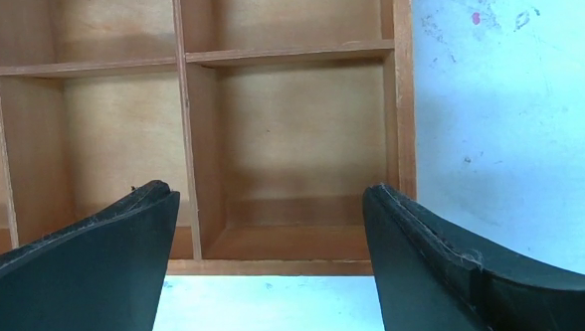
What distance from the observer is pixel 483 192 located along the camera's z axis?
0.21 meters

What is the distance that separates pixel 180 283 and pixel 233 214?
0.05 metres

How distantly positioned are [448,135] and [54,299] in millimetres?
181

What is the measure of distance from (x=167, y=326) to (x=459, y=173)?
173mm

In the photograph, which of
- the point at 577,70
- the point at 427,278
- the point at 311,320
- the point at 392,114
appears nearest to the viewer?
the point at 427,278

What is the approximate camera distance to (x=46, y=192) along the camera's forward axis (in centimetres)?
20.6

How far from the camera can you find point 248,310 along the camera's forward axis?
23.3 cm

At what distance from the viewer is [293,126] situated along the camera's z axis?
21.4 centimetres

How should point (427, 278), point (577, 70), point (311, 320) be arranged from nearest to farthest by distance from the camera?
point (427, 278) < point (577, 70) < point (311, 320)

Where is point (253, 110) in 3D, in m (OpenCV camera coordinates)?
(-0.020, -0.027, 0.214)

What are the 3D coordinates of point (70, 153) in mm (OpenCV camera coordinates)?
(-119, -6, 226)

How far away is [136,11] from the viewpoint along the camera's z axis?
0.695ft

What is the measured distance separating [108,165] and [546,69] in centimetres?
22.1

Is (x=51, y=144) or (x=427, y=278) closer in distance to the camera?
(x=427, y=278)

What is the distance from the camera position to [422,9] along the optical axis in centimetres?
19.8

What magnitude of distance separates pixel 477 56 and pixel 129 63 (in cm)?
15.5

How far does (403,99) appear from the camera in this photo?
0.16 meters

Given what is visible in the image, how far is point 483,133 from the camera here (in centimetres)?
20.5

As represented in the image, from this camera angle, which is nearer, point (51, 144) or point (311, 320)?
point (51, 144)

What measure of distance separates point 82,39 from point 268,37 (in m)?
0.10

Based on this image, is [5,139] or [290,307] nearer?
[5,139]

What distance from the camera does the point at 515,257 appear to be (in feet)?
0.27

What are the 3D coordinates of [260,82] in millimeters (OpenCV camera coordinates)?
(-16, -41, 212)
